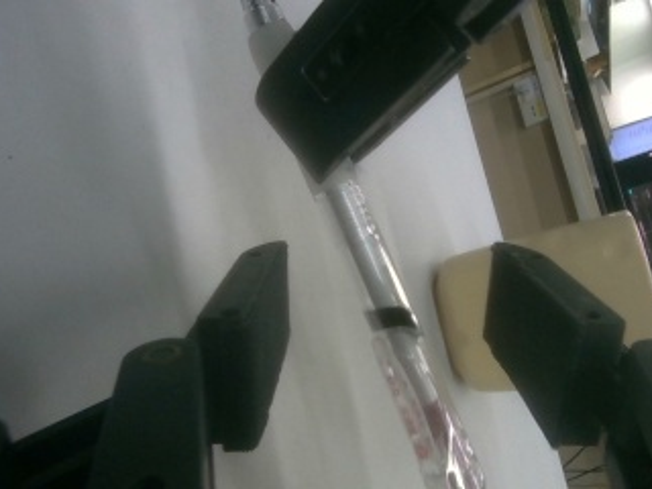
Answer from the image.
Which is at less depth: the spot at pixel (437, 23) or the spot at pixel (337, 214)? The nearer to the camera, of the spot at pixel (437, 23) and the spot at pixel (337, 214), is the spot at pixel (437, 23).
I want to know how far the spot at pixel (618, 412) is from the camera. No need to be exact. Relative to the camera, the spot at pixel (618, 412) sits at a depth of 7 centimeters.
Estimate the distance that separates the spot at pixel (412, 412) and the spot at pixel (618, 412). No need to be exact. The distance from the spot at pixel (412, 412) to the spot at pixel (618, 412) is 5 centimeters.
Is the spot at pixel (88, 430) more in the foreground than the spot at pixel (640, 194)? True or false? true
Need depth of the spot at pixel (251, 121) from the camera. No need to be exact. The depth of the spot at pixel (251, 121) is 17 centimeters.
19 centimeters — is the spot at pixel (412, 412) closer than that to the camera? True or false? true
